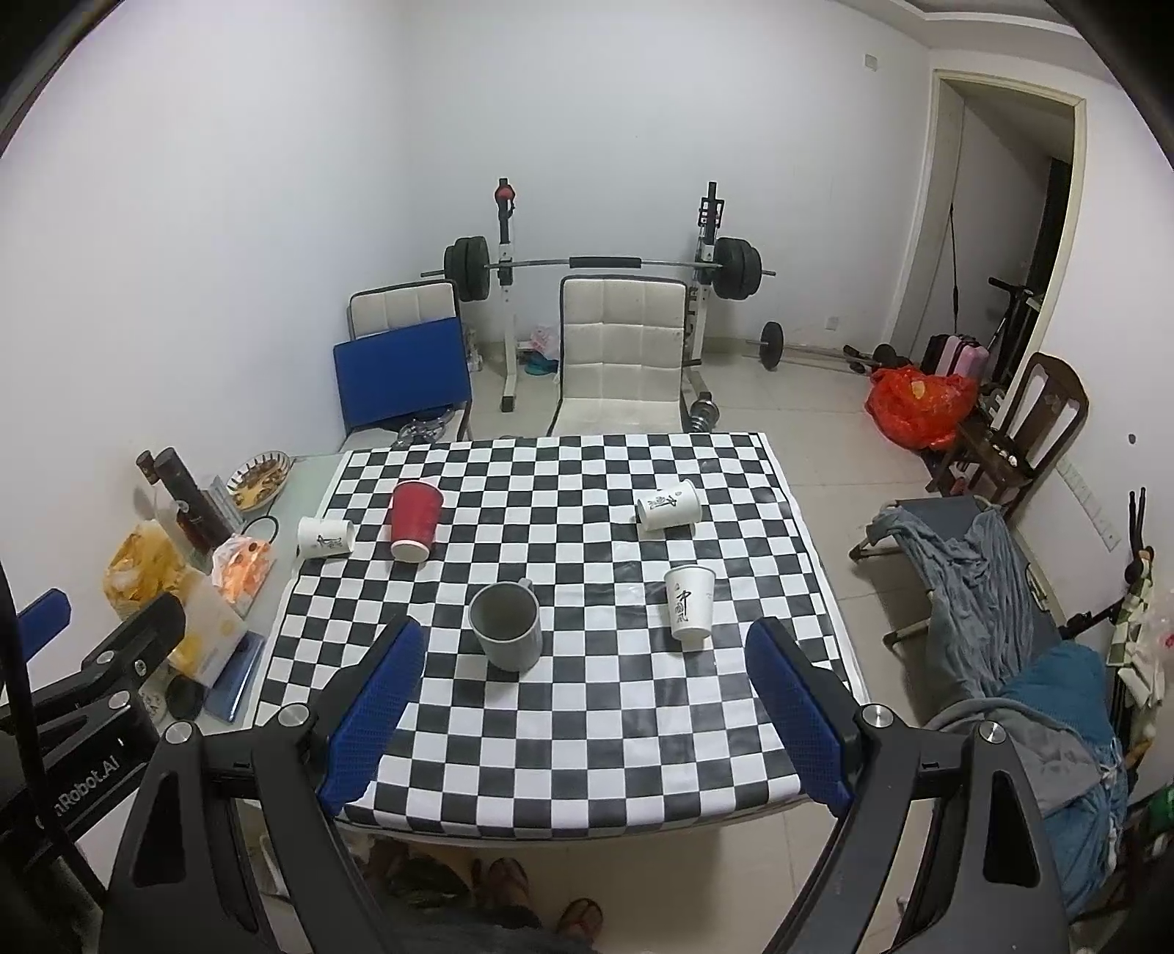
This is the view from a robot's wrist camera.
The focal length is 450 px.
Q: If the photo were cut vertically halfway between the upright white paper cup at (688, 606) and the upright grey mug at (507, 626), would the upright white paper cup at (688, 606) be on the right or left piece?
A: right
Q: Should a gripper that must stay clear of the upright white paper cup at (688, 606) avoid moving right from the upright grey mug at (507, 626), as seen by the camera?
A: yes
